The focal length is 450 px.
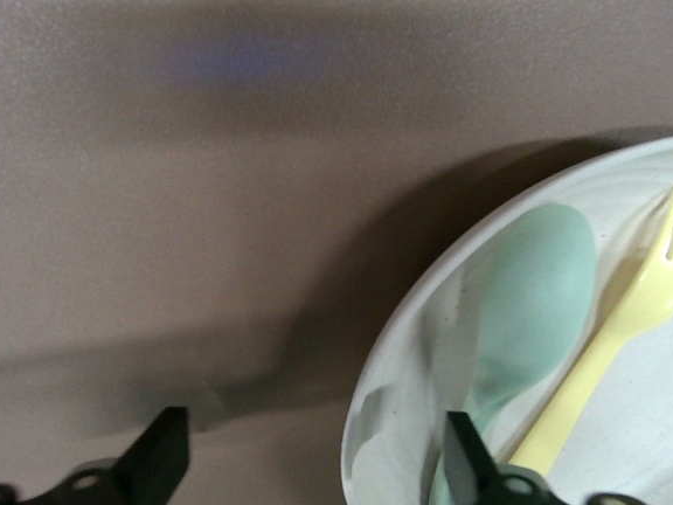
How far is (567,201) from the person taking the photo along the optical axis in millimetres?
138

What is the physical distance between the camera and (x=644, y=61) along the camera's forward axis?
0.432 feet

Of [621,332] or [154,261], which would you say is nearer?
[154,261]

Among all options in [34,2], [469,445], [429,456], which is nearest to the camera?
[34,2]

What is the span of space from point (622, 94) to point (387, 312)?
0.098 meters

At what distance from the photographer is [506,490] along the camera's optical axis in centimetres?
10.2

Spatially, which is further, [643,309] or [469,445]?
[643,309]

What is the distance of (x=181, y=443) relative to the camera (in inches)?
5.68

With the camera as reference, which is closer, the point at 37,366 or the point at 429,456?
the point at 37,366

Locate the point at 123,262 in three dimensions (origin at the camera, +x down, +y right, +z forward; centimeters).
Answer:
(0.3, -5.9, 12.7)

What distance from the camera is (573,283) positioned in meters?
0.136

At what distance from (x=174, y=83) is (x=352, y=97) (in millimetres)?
45

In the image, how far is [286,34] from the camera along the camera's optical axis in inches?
4.41

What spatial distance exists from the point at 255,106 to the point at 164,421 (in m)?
0.097

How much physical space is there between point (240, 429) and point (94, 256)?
77 mm

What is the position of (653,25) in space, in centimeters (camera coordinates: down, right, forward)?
(-6.5, 9.0, 12.8)

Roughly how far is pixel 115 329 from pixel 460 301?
109mm

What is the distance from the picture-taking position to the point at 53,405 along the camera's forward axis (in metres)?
0.140

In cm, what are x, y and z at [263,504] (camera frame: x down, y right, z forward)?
(9.9, -2.9, 17.5)

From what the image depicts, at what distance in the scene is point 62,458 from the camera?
149mm

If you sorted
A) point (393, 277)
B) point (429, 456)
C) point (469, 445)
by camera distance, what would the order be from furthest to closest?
point (429, 456) → point (393, 277) → point (469, 445)

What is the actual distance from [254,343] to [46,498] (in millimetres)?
65

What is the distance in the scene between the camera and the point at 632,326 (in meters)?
0.162
